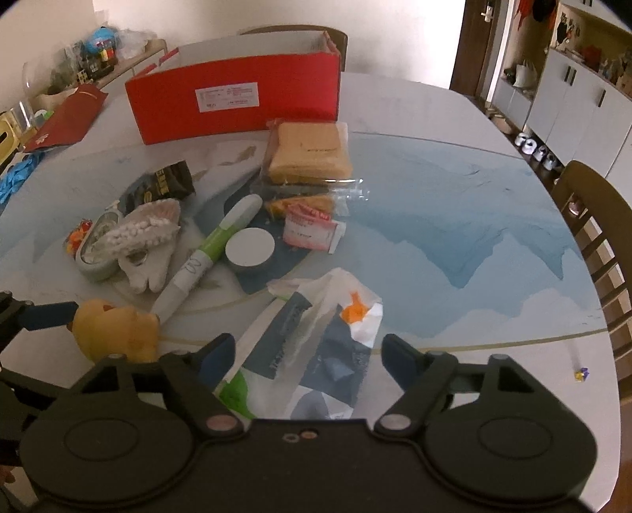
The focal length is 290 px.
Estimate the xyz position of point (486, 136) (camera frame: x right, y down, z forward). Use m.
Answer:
(0.282, -0.212, 0.375)

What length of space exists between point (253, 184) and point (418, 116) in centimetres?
29.4

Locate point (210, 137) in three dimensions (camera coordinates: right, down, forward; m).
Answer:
(-0.134, -0.177, 0.352)

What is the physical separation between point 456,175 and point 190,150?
1.088 ft

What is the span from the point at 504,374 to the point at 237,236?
0.205 meters

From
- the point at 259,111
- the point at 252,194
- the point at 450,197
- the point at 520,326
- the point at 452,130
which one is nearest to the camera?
the point at 520,326

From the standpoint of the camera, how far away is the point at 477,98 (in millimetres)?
2304

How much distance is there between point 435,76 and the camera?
1027 millimetres

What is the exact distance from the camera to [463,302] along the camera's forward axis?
20.8cm

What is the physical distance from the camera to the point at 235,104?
12.51 inches

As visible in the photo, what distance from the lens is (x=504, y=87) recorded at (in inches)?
75.26

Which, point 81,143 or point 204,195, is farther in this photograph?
point 81,143

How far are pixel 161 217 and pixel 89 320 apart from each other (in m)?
0.104

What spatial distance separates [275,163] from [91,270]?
0.648 ft

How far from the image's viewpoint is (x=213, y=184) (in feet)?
0.950

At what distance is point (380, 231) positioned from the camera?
0.249m

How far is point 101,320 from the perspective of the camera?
147mm

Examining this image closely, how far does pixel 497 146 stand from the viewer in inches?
14.20

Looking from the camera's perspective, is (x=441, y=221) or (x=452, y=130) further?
(x=452, y=130)

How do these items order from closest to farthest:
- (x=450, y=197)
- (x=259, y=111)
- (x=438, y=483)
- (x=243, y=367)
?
1. (x=438, y=483)
2. (x=243, y=367)
3. (x=450, y=197)
4. (x=259, y=111)

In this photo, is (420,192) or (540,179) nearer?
(420,192)

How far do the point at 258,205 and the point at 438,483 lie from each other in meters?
0.243

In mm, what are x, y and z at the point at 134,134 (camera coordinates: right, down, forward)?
(-289, -221, 383)
